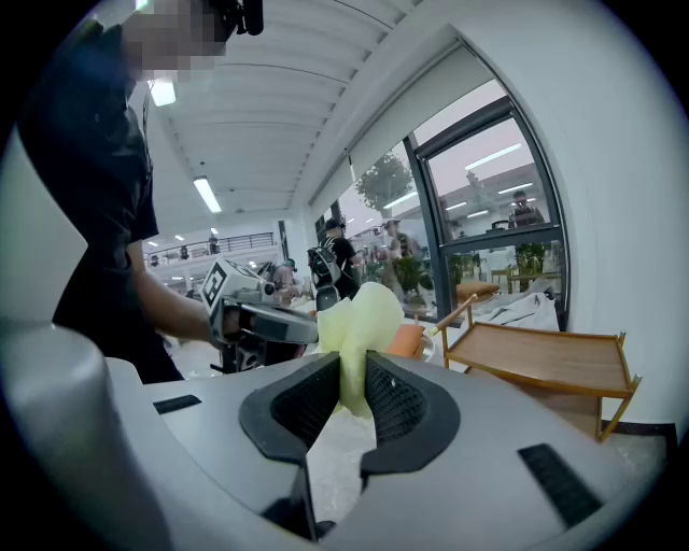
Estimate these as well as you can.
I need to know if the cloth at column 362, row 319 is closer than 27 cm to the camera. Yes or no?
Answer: Yes.
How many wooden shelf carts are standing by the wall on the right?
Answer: There is one wooden shelf cart by the wall on the right.
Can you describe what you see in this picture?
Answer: A gripper's dark textured jaws hold a soft pale yellow-green item in a bright white room, with a person in dark clothing on the left, a wooden shelf cart on the right and large windows behind.
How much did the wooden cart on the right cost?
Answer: I can't tell the cart's price from the photo.
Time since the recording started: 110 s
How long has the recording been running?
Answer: The recording has been running for 110 s.
